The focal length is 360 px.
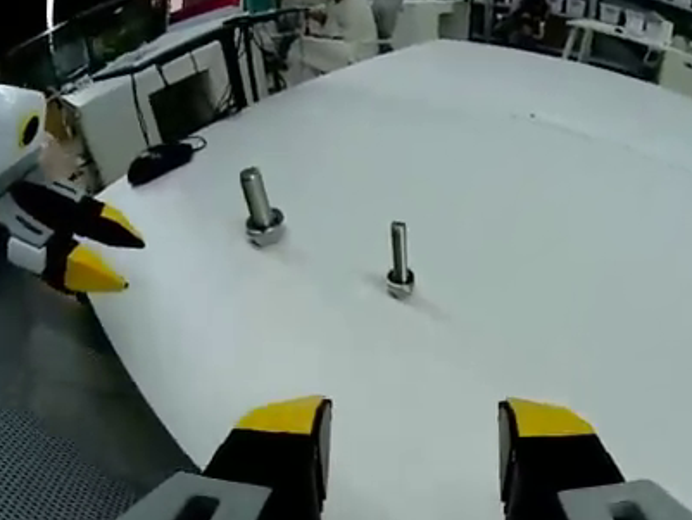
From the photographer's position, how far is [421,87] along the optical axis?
623 mm

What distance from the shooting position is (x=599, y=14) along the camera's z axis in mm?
3159

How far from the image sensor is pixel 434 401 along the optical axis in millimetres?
198

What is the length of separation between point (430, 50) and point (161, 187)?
81.3cm

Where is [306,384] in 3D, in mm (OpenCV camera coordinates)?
(-26, 78, 220)

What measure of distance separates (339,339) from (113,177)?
7.503 feet

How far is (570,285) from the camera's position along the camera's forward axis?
0.240 metres

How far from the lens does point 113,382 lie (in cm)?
23.6

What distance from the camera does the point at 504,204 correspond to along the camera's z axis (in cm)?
32.4

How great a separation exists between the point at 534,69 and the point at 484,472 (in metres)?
0.862

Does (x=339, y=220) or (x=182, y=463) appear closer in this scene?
(x=182, y=463)

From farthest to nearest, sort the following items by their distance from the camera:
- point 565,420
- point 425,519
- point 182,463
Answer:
point 182,463 > point 425,519 > point 565,420

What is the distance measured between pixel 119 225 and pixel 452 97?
1.767ft

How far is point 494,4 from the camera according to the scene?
11.411 feet

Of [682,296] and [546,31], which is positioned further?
[546,31]

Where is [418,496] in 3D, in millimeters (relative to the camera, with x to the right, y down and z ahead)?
(33, 124, 158)

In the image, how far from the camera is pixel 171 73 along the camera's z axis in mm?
1756

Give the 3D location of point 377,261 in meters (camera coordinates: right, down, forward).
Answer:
(0.025, 0.001, 0.292)

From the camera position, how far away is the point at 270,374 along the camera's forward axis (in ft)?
0.752

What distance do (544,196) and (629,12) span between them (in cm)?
527.1

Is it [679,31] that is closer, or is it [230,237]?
[230,237]

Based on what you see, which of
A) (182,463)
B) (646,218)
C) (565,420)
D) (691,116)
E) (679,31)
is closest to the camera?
(565,420)

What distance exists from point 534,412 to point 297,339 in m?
0.183
